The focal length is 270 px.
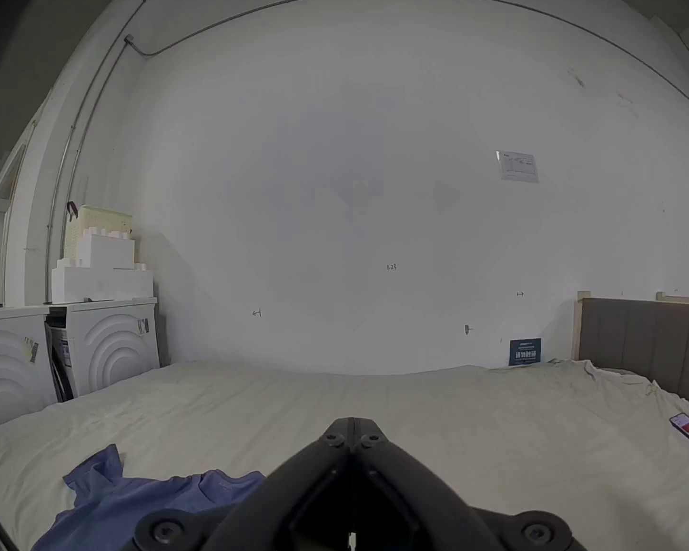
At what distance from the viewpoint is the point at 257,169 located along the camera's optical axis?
130.8 cm

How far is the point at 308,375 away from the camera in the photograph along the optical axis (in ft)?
3.553

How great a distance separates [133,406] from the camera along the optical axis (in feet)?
2.022

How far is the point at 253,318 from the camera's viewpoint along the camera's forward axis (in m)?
1.263

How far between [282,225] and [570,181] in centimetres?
152.1

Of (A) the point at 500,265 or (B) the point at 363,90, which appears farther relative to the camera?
(B) the point at 363,90

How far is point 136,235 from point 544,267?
7.729ft

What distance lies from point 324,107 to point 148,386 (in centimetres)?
153.2

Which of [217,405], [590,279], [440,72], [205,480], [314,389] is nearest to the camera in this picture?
[205,480]

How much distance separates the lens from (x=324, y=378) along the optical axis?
1.032 m

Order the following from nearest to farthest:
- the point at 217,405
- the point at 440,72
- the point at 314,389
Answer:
1. the point at 217,405
2. the point at 314,389
3. the point at 440,72

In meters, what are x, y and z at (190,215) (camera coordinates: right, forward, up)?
(-0.870, 1.362, 0.359)

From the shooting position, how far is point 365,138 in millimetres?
1229

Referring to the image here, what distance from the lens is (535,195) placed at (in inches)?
42.78

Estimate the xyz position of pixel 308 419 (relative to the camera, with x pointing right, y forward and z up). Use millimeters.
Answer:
(-102, 656, -388)

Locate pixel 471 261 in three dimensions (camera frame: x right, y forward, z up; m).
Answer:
(0.563, 1.124, 0.073)

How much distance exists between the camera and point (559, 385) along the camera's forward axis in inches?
27.27

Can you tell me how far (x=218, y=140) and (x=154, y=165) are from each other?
54.5 cm

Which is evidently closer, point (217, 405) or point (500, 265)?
point (217, 405)

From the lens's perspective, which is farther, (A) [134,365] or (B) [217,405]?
(A) [134,365]

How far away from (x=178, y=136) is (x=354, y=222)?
1.338 metres

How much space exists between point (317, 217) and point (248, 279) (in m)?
0.452

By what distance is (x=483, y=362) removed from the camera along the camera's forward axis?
108.1 cm
